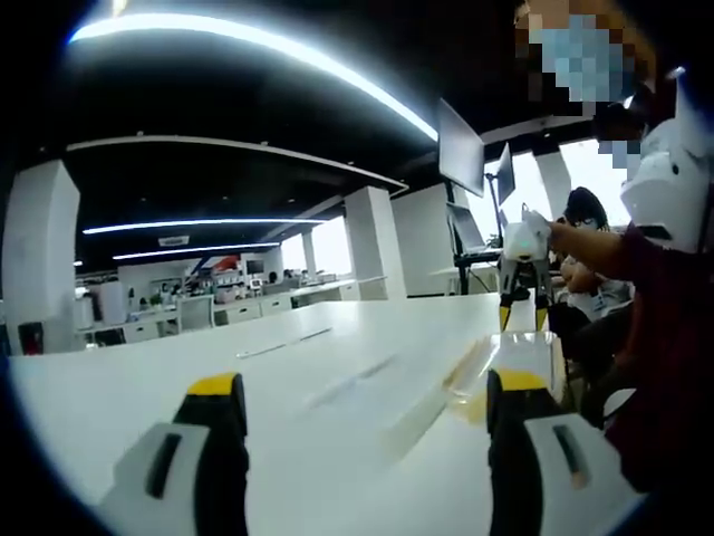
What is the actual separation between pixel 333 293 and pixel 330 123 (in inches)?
99.06

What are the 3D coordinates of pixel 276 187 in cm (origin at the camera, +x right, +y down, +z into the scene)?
(-169.4, -156.3, 422.5)

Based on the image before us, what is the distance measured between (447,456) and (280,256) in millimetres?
6806

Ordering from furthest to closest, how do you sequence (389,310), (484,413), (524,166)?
(524,166), (389,310), (484,413)

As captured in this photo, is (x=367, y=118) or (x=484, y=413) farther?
(x=367, y=118)

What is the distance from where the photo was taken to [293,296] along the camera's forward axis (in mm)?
3131

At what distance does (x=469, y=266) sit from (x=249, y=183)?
405.9cm

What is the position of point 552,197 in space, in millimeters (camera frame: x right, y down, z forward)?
(3657, -1334, 3262)

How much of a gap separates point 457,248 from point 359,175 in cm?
400.2

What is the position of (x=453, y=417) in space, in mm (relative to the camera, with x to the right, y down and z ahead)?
(95, 156, 194)

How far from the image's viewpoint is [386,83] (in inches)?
82.17

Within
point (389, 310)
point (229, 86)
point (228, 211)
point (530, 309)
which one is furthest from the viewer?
point (228, 211)

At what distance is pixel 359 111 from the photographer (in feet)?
8.66

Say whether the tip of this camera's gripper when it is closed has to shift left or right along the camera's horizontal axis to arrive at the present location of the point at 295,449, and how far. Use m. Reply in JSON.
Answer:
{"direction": "left", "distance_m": 0.065}

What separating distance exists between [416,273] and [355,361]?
531.8 cm

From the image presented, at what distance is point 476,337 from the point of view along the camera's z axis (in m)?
0.40

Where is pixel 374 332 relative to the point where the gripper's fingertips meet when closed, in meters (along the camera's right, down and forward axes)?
(0.034, 0.119, 0.470)

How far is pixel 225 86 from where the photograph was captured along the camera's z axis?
156.9cm

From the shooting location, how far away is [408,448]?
0.536ft

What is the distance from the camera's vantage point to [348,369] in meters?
0.38

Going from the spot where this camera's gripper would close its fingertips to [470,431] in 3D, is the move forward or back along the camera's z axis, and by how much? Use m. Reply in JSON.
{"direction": "forward", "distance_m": 0.039}

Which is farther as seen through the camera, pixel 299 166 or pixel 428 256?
pixel 428 256

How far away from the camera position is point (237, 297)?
3258 millimetres

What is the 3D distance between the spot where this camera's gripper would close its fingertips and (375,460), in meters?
0.12

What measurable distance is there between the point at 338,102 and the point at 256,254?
17.028ft

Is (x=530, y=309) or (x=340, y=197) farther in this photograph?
(x=340, y=197)

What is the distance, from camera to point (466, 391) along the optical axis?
0.24 meters
